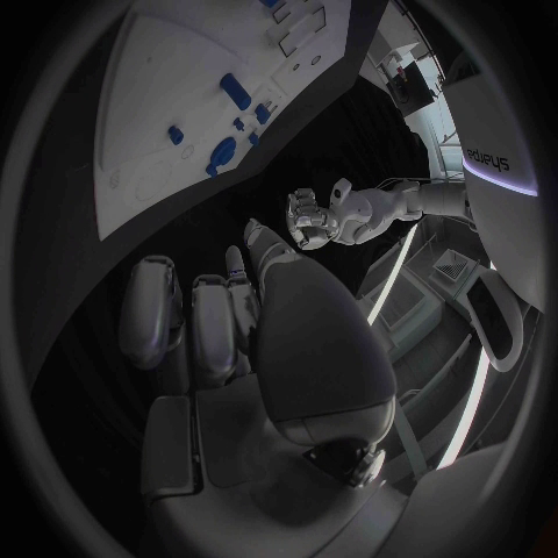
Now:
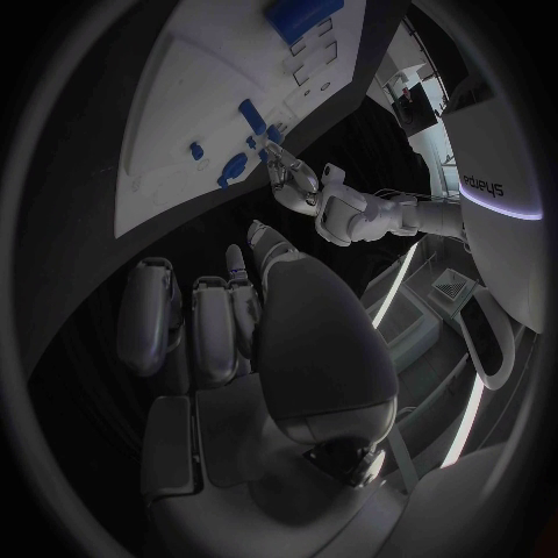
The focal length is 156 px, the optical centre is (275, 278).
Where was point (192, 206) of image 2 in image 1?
[181, 199]
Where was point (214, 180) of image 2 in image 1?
[202, 169]
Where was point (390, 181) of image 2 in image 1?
[387, 162]
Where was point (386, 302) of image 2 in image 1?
[387, 286]
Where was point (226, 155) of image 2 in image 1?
[212, 140]
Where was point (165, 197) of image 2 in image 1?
[149, 191]
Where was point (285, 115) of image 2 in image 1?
[274, 93]
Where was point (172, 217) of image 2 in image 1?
[161, 213]
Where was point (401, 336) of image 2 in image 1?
[404, 319]
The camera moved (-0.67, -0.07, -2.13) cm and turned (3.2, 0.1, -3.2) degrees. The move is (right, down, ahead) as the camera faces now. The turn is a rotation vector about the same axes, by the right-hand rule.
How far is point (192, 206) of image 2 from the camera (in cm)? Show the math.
Same point in image 1: (181, 199)
Lens distortion: too large to triangulate
Depth ≈ 33.1 cm
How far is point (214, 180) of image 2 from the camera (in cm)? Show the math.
Same point in image 1: (202, 169)
Lens distortion: too large to triangulate
Depth ≈ 30.2 cm
